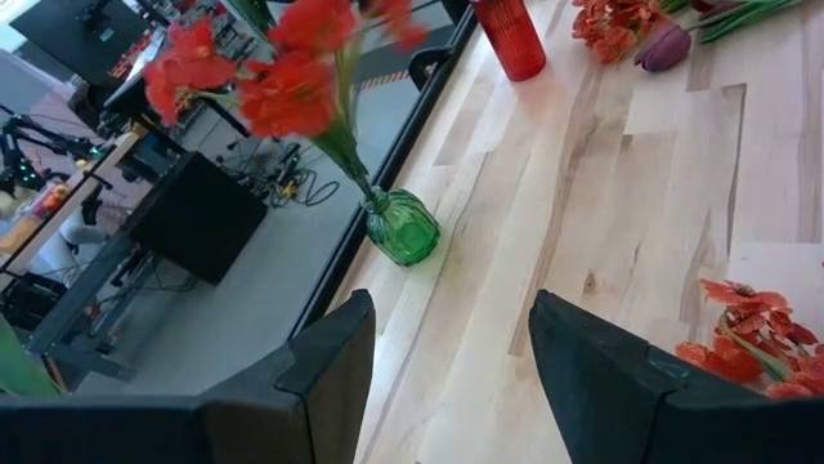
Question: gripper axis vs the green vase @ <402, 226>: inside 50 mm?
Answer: nope

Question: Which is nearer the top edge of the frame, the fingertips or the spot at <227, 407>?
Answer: the fingertips

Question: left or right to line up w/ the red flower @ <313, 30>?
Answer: left

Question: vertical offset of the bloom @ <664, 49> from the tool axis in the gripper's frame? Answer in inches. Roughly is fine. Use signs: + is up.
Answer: 3

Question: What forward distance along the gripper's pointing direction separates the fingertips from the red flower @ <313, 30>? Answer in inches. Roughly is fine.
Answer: 7

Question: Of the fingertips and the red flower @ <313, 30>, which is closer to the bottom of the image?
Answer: the fingertips

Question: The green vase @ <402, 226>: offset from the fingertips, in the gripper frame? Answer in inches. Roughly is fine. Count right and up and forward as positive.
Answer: -1, -3, 12

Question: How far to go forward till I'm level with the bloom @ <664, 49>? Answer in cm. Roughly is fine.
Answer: 32

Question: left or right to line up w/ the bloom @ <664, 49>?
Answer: right

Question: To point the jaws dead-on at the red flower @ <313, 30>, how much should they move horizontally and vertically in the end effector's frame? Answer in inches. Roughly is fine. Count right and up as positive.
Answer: -3, 3

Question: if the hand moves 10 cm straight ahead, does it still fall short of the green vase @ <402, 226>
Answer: yep

